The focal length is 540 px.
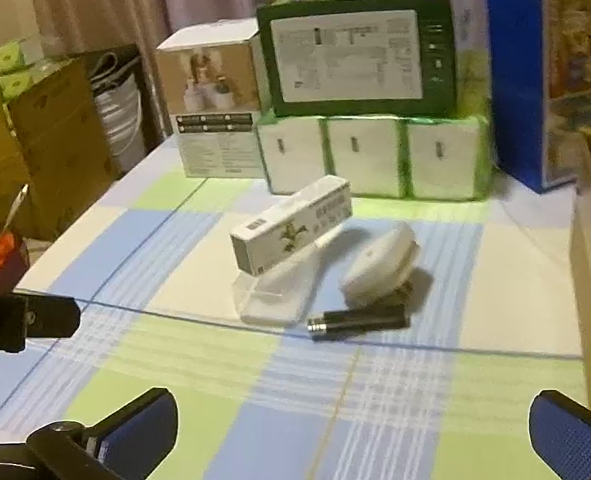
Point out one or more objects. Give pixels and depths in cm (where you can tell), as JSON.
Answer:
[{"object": "white carton", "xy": [293, 227], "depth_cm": 48.0}, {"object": "clear case", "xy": [275, 295]}, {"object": "black stick", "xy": [359, 322], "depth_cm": 43.2}]

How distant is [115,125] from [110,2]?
47.9 cm

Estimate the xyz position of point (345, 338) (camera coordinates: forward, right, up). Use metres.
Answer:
(0.435, 0.039, -0.079)

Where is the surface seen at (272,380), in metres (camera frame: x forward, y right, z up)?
(0.410, -0.018, -0.107)

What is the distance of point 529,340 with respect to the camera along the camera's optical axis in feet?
1.282

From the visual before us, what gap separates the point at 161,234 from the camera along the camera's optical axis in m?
0.622

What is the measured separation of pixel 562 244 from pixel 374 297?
0.199 m

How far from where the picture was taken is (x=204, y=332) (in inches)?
18.58

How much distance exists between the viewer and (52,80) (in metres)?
1.296

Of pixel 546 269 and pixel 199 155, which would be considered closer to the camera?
pixel 546 269

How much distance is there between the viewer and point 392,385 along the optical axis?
0.384 metres

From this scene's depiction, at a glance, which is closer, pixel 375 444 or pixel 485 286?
pixel 375 444

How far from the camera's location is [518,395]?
351 mm

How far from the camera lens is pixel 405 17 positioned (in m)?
0.486

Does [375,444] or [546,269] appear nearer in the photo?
[375,444]

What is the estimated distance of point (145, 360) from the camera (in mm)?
453

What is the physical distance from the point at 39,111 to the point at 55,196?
223mm

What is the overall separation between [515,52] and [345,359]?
1.165 feet
